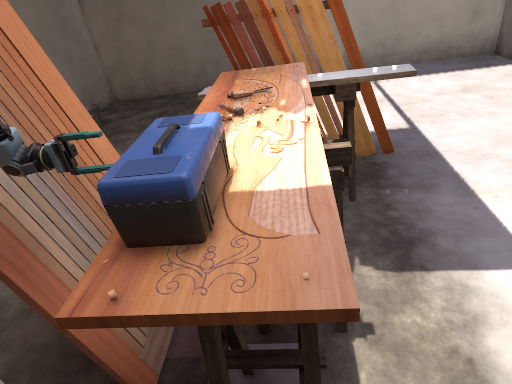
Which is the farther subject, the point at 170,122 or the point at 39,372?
the point at 39,372

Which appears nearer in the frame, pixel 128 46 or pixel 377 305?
pixel 377 305

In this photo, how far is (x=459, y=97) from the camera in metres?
3.49

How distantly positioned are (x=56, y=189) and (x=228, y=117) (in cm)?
70.3

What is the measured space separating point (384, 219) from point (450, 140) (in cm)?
122.4

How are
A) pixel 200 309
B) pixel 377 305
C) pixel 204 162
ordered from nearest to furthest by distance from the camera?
pixel 200 309 → pixel 204 162 → pixel 377 305

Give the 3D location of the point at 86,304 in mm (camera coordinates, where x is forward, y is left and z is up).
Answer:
(657, 328, -218)

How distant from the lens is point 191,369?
1.37 metres

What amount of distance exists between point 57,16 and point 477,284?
5.18 meters

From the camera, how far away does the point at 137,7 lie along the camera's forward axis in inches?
185.52

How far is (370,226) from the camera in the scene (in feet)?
6.45

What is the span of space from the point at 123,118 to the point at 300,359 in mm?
4298

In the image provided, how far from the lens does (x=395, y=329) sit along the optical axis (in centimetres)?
139.5

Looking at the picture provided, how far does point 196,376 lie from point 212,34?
4591 millimetres

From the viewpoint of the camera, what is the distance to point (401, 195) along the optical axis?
85.90 inches

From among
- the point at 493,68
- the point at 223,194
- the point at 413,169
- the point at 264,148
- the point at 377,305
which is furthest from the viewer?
the point at 493,68

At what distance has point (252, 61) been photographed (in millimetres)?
2383

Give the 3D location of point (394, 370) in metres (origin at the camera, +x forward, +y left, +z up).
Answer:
(1.256, -0.512, -0.660)

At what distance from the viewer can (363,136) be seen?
2.62 m

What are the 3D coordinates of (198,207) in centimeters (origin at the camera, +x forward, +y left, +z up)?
(71.5, 12.1, -3.3)

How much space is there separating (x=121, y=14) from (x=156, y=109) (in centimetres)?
145.3

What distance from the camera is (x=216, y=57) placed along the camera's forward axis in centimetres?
498.7

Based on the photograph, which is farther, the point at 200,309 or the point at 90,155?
the point at 90,155
